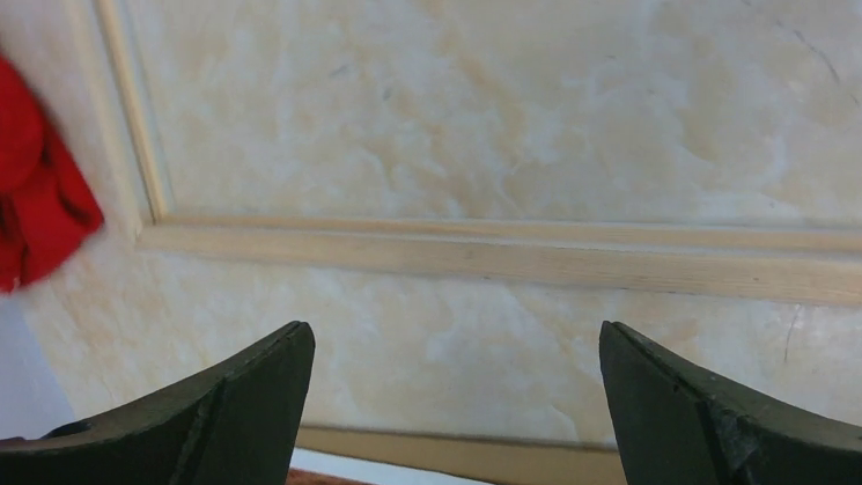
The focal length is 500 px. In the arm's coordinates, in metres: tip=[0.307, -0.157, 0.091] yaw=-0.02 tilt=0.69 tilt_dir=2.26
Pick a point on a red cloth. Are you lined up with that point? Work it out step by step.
Red cloth: pixel (28, 206)
Spot straight below the gripper: (542, 262)
Error right in the image ≈ -0.317 m
Error up in the image ≈ -0.001 m
Image right, in the arm's axes = (cos(yaw), sin(yaw)) = (cos(-0.02), sin(-0.02)) = (1.000, -0.020)
Image up, in the arm's axes = (-sin(yaw), cos(yaw)) = (0.020, 1.000)
Move = error right · image right + error up · image up = -0.317 · (1.000, -0.020) + (-0.001) · (0.020, 1.000) = (-0.317, 0.005) m
Target = tip + move = (0.307, -0.157) + (-0.317, 0.005) = (-0.010, -0.152) m
Length of the move = √((-0.317)² + 0.005²) = 0.317 m
Lined up (within 0.02 m)? 0.317 ≥ 0.02, so no
